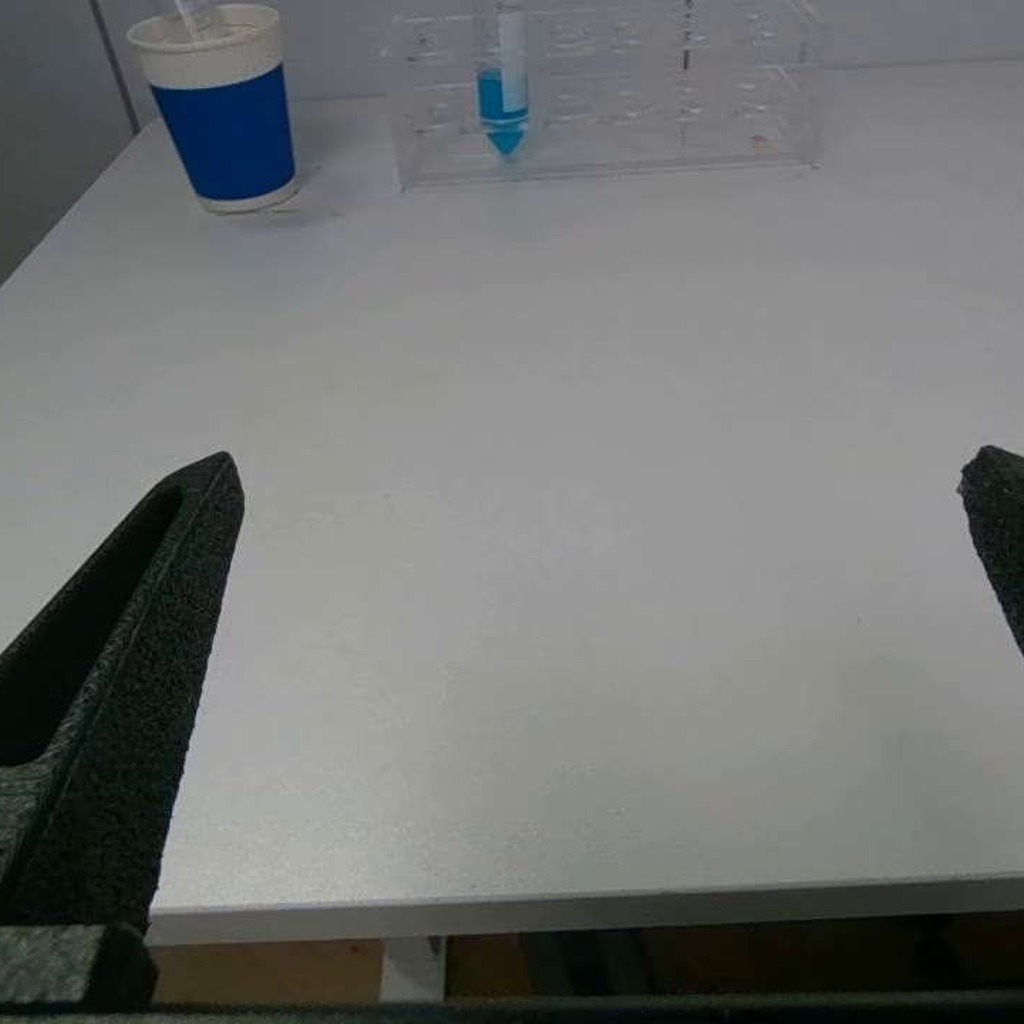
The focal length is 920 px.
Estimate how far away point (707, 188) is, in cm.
50.3
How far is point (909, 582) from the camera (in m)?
0.281
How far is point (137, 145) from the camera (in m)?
0.622
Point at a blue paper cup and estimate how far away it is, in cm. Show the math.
Location: (218, 76)
Opposite edges: (166, 121), (284, 97)
Size in the image = √((284 - 166)² + (121 - 97)²) = 120 px
Real size ≈ 6.4 cm
Depth = focal length · real size / size in the image = 920 · 6.4 / 120 = 49.1 cm
